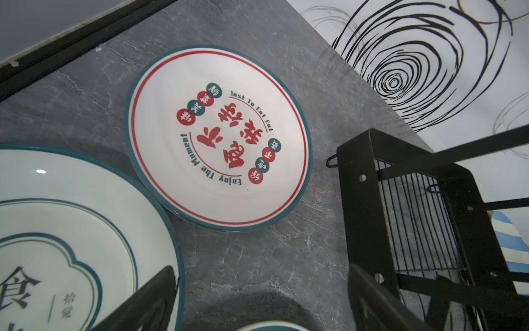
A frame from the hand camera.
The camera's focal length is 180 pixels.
fingertip distance (the dish rack at 423,245) (meters): 0.366
the teal-and-red-rimmed plate at 219,146 relative offset (hand frame) (meters; count right and down and forward as positive): -0.049, -0.013, 0.131
the teal-rimmed plate at 89,236 L/R of the gripper: left
the teal-rimmed plate at 89,236 forward separation from fingertips along the gripper's pointing direction (meters): 0.039
